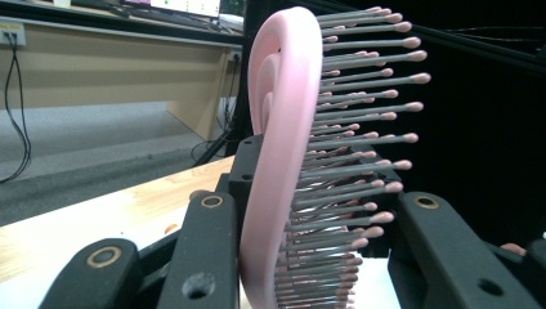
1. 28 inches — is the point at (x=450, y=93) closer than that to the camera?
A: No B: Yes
A
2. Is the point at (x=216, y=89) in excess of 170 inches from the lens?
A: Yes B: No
B
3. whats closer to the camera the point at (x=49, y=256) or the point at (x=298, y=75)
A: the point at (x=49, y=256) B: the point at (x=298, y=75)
B
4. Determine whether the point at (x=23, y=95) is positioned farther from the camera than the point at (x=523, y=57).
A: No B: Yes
B
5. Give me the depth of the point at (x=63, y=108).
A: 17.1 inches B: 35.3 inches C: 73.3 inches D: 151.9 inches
C
